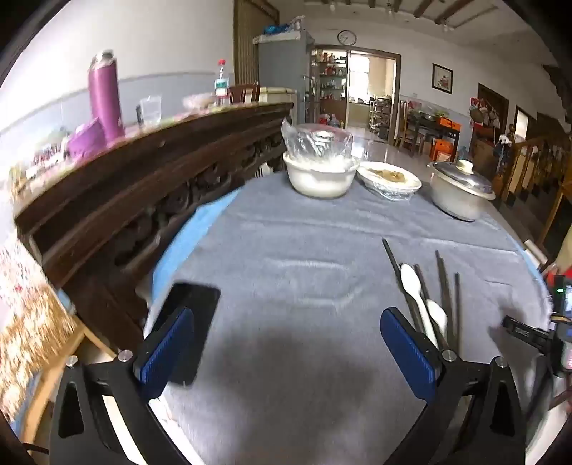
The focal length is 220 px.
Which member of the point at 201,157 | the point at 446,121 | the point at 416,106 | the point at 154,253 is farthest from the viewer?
the point at 416,106

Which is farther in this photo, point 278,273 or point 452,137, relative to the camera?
point 452,137

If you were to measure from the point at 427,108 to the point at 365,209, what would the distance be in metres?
4.549

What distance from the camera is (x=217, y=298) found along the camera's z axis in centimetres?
27.2

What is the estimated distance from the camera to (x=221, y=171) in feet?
1.592

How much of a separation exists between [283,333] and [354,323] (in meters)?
0.086

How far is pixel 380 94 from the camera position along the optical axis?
3494mm

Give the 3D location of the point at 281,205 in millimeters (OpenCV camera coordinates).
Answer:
(-8, -85, 461)

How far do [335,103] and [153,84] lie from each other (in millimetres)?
3704

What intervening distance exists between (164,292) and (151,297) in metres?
0.041

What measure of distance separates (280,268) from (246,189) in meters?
0.280

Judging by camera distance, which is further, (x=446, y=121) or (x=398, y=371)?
(x=446, y=121)

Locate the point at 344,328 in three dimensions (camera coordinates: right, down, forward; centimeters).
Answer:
(6.9, 9.8, 24.1)

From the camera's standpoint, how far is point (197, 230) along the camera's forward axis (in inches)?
15.12

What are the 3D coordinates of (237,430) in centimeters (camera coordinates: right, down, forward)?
(-4.6, 17.4, 14.9)

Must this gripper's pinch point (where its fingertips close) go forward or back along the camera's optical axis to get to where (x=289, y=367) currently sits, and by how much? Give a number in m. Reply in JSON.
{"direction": "forward", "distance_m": 0.075}

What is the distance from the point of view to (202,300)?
0.265m

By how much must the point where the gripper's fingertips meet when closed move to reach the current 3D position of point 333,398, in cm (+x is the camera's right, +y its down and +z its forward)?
(4.8, 11.6, 4.6)

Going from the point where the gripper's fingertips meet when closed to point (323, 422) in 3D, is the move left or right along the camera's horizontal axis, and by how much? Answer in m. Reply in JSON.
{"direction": "right", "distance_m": 0.036}

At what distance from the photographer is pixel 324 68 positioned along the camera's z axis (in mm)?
3292

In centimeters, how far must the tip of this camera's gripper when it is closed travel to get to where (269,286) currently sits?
16.4

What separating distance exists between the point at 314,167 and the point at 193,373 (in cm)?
41.0

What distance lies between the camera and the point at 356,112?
13.187 feet

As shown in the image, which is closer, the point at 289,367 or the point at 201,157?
the point at 289,367

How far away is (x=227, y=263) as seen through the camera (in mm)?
327

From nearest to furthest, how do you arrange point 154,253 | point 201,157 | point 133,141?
point 133,141, point 154,253, point 201,157

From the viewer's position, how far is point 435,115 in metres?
2.851
